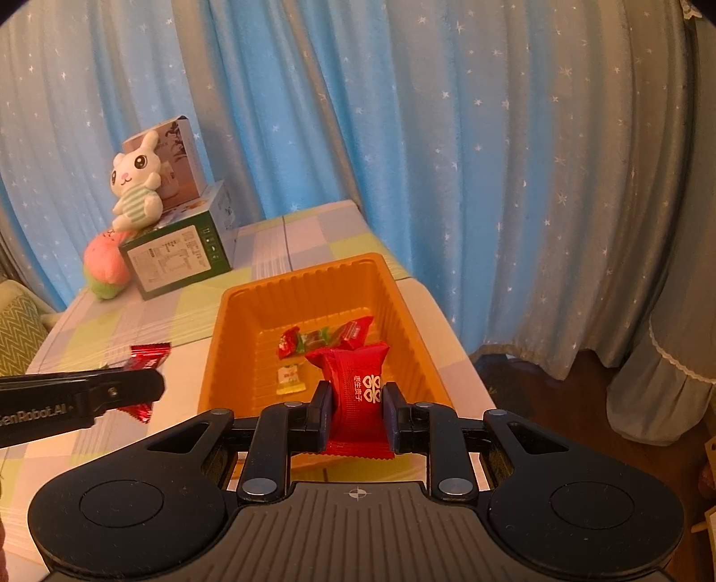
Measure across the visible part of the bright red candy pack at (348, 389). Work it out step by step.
Physical span ≈ 4.7 cm
Edge pixels: (347, 350), (352, 456)
Span in the image = √((352 − 347)² + (456 − 350)²) = 106 px
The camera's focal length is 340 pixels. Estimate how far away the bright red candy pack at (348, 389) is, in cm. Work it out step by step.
Depth = focal length × physical span / span in the image = 340 × 4.7 / 106 = 15.1 cm
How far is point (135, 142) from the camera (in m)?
0.526
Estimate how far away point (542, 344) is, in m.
1.136
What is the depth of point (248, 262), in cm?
62.6
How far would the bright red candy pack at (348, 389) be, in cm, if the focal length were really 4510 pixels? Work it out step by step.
Depth = focal length × physical span / span in the image = 4510 × 4.7 / 106 = 200.0 cm
